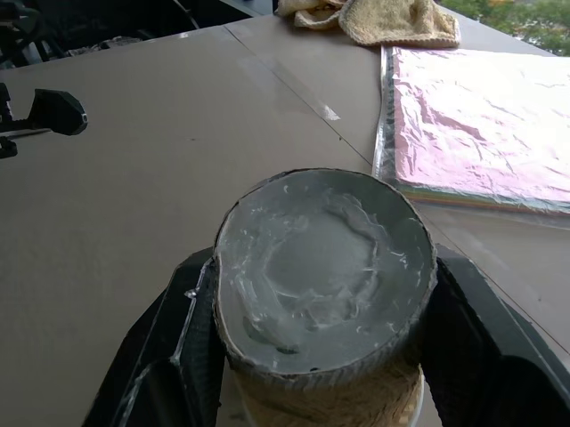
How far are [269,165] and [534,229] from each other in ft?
0.775

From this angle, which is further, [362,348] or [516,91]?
[516,91]

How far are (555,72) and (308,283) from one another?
1.669 feet

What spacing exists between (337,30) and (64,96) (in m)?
0.443

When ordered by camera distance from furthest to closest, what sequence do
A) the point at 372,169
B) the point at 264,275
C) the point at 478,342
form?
1. the point at 372,169
2. the point at 264,275
3. the point at 478,342

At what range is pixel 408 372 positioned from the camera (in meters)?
0.078

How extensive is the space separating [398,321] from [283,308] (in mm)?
24

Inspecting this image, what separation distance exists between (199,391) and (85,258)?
26.3 centimetres

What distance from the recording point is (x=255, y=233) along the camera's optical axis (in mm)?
89

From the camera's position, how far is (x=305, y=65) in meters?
0.481

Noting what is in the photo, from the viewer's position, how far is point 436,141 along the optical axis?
34.2 centimetres

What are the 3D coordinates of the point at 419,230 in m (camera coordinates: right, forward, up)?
(0.033, 0.082, -0.004)

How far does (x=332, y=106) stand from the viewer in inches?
16.26

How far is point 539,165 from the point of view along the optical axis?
310mm

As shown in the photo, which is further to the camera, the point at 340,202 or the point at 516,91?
the point at 516,91

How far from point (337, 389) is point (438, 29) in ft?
1.909

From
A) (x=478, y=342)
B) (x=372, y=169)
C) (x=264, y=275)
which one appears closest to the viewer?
(x=478, y=342)

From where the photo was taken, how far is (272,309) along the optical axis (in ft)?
0.250

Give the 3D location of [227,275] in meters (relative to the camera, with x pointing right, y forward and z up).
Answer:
(-0.012, 0.081, -0.015)

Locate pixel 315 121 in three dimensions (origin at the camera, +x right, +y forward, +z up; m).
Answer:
(0.041, 0.394, 0.102)

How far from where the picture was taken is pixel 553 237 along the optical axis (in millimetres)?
276

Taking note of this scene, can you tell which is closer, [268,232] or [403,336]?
[403,336]

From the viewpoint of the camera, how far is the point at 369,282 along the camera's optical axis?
7.8cm
